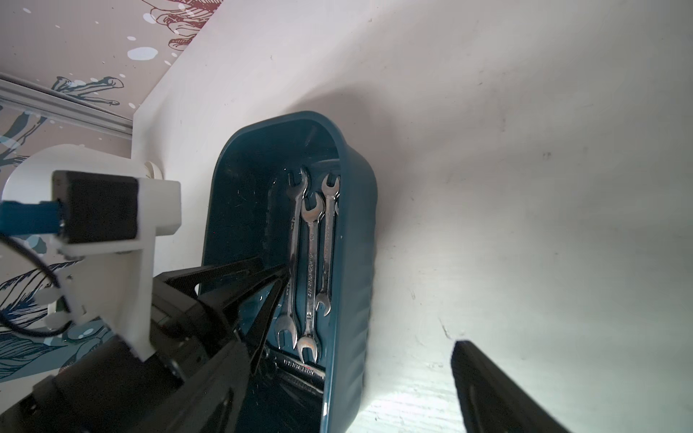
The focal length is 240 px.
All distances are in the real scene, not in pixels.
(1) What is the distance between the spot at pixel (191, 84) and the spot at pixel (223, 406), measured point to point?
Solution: 525 millimeters
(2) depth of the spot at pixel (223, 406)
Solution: 83 millimeters
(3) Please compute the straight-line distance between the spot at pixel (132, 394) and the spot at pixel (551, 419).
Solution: 178 millimeters
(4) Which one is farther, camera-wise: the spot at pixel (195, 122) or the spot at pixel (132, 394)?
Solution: The spot at pixel (195, 122)
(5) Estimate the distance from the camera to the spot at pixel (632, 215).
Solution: 124 millimeters
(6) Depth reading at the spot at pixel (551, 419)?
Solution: 59 millimeters
